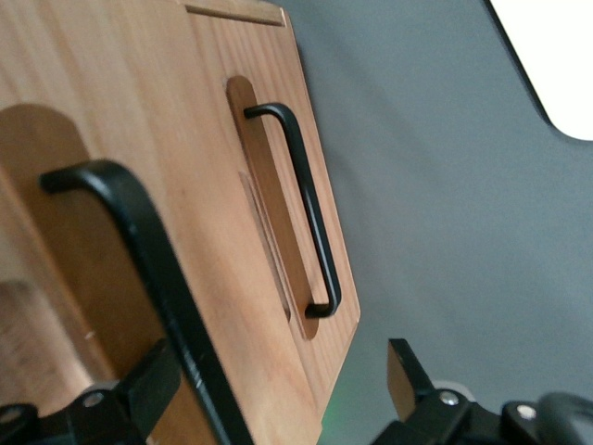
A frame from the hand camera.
Fingers up or down in cam image for the handle at (281, 111): up
remaining stroke from the gripper tips to the handle at (281, 111) (cm): 8
